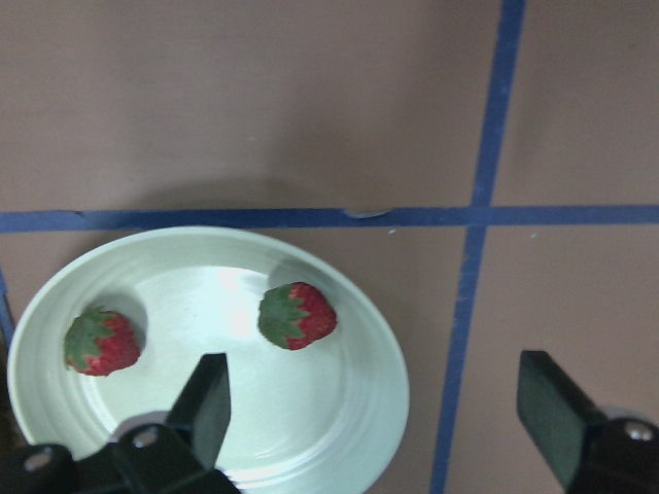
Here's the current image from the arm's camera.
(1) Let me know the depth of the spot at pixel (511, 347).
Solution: 26.0 cm
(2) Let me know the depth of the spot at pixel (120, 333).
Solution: 22.7 cm
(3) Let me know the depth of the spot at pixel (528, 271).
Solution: 24.0 cm
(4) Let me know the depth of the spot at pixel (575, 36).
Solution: 19.4 cm
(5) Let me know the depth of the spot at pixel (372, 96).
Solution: 20.3 cm
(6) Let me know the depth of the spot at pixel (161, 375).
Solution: 25.5 cm
